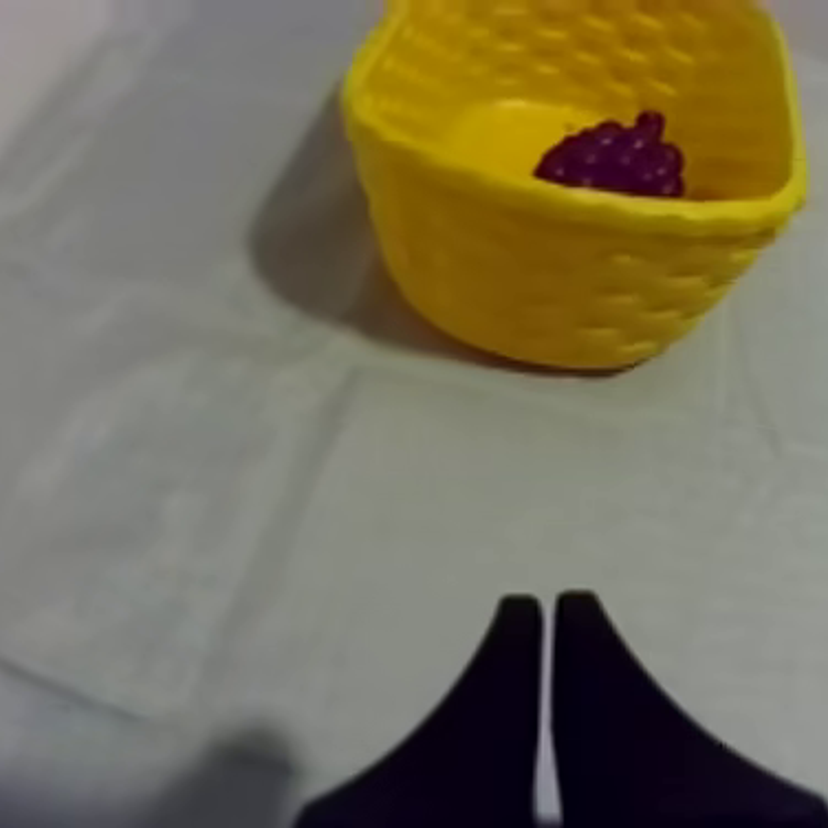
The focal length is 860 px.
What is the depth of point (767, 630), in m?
0.32
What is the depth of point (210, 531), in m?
0.32
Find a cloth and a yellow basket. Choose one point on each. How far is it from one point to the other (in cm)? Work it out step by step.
Cloth: pixel (122, 441), depth ~ 34.0 cm
Yellow basket: pixel (560, 289), depth ~ 33.1 cm
Gap in the image plane ~ 19.8 cm
Depth gap = 34.0 - 33.1 = 0.9 cm
Straight-line distance = sqrt(gap in the image plane**2 + depth gap**2) = sqrt(19.8**2 + 0.9**2) = 19.8 cm
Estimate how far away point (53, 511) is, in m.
0.32
